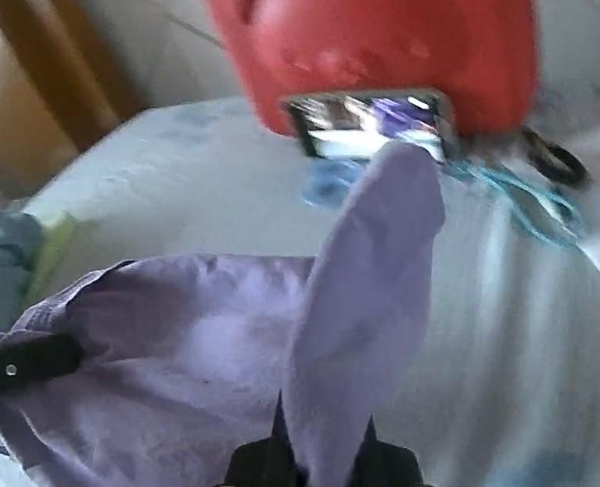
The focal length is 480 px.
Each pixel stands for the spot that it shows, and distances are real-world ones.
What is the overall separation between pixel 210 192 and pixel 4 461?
35.7 centimetres

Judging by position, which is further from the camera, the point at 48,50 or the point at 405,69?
the point at 48,50

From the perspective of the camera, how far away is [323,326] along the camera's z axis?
0.347ft

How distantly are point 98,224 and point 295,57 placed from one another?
1.060 ft

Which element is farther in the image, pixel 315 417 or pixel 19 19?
pixel 19 19

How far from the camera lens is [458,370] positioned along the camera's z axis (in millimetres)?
286

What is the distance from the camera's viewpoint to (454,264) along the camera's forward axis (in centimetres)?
34.7

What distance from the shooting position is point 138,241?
0.51m

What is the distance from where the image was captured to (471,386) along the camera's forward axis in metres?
0.28

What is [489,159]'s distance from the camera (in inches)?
16.27

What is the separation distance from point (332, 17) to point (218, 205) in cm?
22.8

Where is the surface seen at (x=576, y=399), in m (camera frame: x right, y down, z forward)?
(0.166, 0.091, 0.243)

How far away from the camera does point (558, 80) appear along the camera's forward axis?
47.6cm

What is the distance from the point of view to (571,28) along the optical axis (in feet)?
1.75

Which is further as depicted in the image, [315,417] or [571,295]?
[571,295]

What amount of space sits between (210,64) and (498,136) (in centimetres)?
59.9

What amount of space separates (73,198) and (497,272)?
1.916 ft

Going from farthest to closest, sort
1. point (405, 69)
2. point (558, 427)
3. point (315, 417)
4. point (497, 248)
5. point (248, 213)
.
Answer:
point (248, 213) → point (405, 69) → point (497, 248) → point (558, 427) → point (315, 417)

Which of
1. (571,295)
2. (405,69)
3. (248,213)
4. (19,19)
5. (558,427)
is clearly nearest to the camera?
(558,427)

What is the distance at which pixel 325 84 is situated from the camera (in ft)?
1.41

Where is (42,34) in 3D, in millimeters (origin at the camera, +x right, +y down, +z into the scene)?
(-528, -438, 816)

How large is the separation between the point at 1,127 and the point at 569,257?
1.27 meters

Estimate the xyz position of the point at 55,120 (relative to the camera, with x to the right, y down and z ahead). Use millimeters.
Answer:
(-535, -276, 933)
